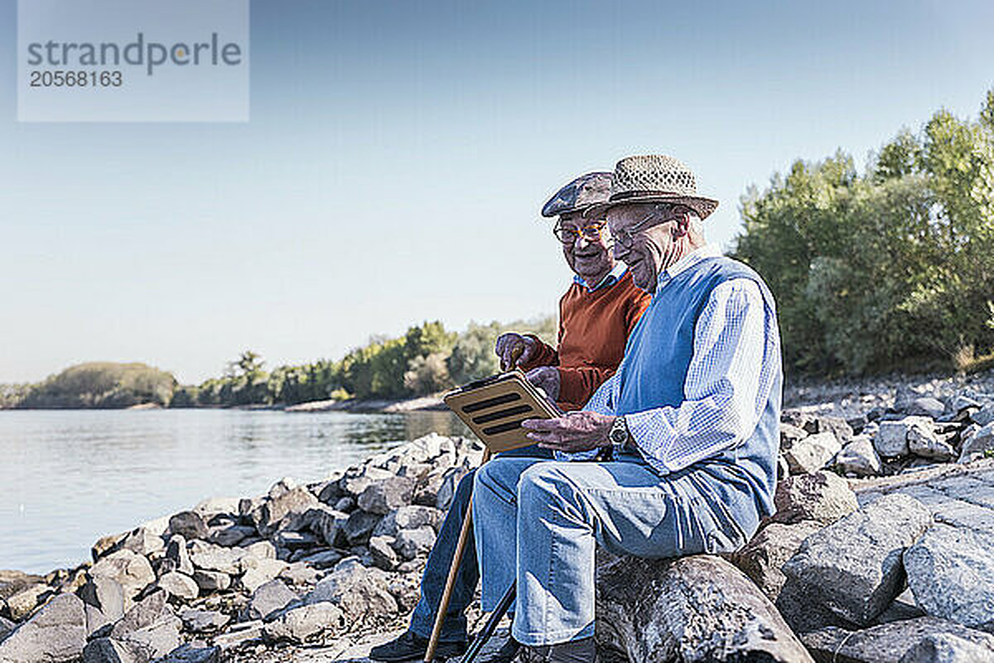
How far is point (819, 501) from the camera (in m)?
3.543
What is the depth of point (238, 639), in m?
4.588
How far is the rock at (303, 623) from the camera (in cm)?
421.5
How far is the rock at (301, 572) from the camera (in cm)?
598.8
